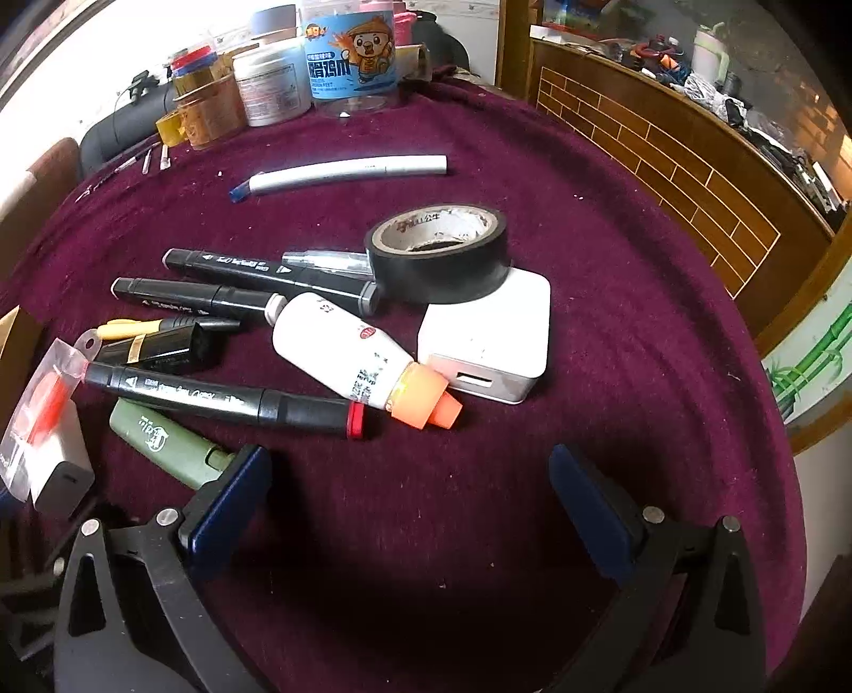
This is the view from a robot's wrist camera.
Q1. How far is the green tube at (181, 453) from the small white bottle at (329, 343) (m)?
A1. 0.073 metres

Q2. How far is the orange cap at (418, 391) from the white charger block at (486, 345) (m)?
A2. 0.027 metres

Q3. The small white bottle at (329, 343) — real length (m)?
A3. 0.072 metres

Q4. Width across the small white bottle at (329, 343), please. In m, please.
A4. 0.025 metres

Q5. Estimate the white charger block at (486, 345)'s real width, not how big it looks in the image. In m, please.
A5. 0.044 metres

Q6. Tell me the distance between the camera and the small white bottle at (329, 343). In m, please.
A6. 0.108 metres

